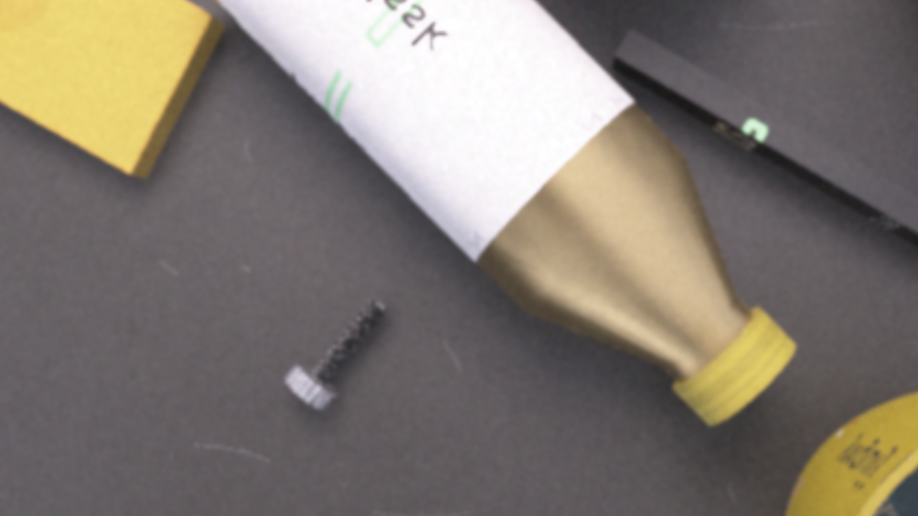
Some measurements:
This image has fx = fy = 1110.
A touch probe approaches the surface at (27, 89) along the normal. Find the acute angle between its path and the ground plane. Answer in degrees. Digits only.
90
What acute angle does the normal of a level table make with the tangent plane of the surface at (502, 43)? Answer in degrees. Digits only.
63
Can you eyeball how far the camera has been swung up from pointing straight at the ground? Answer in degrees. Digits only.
5
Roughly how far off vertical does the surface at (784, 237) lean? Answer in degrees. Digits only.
90
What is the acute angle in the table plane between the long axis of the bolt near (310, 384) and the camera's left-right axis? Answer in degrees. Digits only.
49
